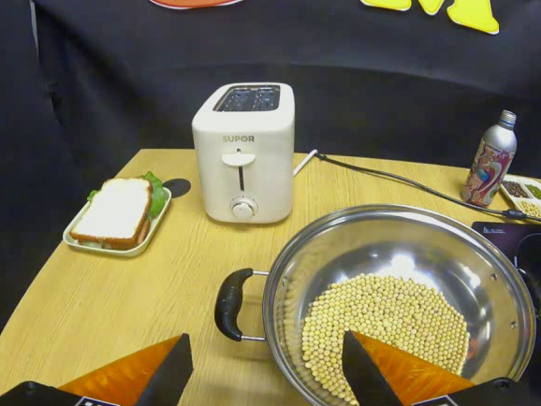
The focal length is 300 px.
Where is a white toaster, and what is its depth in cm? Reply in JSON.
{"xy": [243, 122], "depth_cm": 31.4}
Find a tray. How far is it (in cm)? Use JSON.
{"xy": [85, 248], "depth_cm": 33.2}
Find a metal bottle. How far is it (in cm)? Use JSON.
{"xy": [497, 145], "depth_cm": 35.1}
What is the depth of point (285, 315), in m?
0.251
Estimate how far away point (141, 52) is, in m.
0.491
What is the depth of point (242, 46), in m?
0.501
